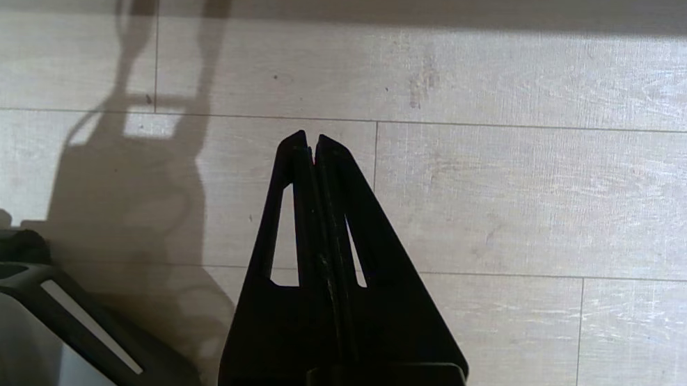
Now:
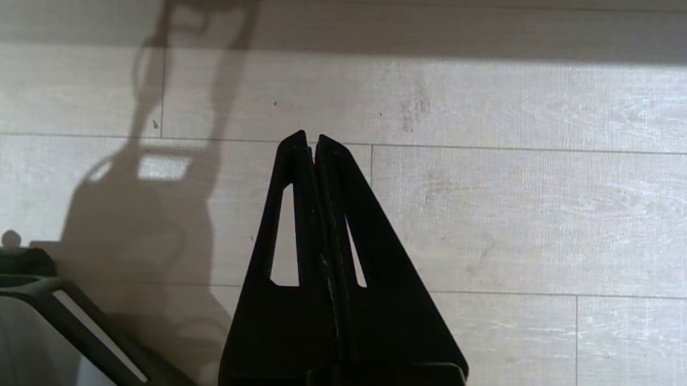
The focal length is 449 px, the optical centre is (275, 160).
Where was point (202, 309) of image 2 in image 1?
[198, 283]
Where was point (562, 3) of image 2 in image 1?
out of view
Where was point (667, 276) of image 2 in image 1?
[677, 259]
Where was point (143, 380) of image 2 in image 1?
[138, 371]
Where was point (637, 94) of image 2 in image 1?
[660, 68]
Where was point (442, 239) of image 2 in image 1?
[447, 220]
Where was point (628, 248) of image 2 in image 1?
[639, 230]
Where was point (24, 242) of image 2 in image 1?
[14, 221]
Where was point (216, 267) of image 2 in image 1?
[214, 247]
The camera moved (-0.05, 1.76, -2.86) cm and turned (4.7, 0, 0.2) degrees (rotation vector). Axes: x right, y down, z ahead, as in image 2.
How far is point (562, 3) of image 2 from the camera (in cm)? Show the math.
Match in image 1: out of view, so can't triangulate
Estimated depth ≈ 62.1 cm
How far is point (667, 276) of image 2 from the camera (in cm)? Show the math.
Match in image 1: (677, 259)
Lens distortion: too large to triangulate
Estimated depth ≈ 60.8 cm
